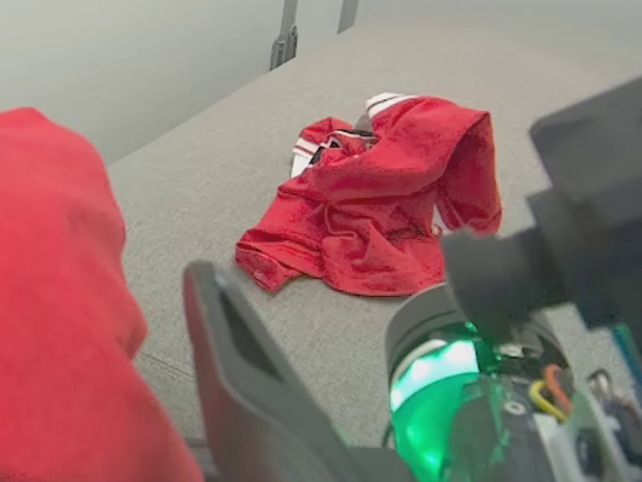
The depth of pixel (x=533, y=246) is 4.0 inches.
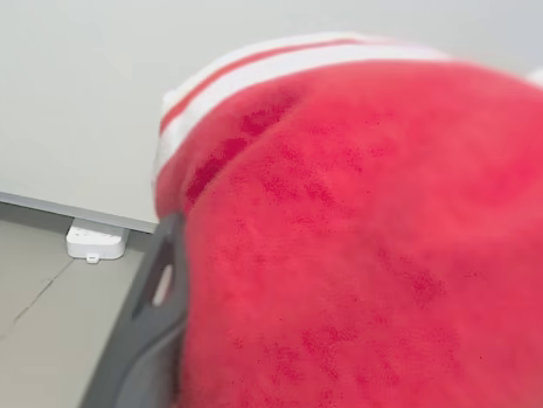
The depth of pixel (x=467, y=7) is 23.8 inches.
